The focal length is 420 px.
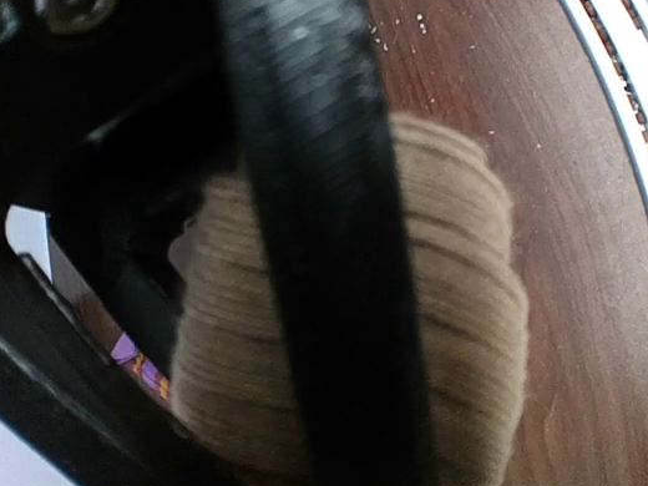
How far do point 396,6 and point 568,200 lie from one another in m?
0.193

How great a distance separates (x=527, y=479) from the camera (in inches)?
9.53

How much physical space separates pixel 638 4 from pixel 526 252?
0.196 m

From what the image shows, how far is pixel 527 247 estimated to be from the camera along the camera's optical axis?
249 mm

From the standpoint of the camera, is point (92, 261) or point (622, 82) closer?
point (92, 261)

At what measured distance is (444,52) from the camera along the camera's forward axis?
0.273 metres

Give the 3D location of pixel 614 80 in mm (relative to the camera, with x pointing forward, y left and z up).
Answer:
(216, -191, 105)

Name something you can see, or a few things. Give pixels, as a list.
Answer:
- tan sock [465,297]

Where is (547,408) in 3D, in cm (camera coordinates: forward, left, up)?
(23.9, -14.9, -11.1)

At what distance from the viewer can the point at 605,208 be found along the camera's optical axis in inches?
8.82

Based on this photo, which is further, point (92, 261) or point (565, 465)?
point (565, 465)

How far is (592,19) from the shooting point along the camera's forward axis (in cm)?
22.0

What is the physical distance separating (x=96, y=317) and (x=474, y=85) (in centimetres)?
49.7

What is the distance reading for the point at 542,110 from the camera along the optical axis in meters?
0.242

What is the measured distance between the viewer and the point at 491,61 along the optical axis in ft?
0.845

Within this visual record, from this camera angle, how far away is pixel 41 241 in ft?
1.857

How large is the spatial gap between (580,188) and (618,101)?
6.6cm
